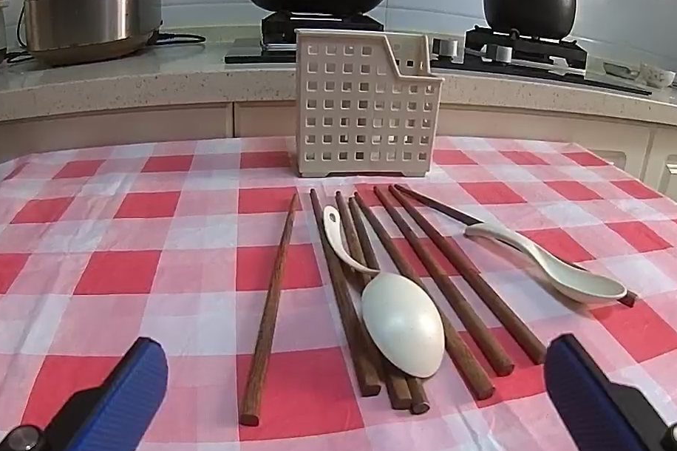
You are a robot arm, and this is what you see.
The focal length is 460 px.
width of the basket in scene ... 5.7 in
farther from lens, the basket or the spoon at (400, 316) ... the basket
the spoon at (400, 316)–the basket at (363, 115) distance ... 10.8 in
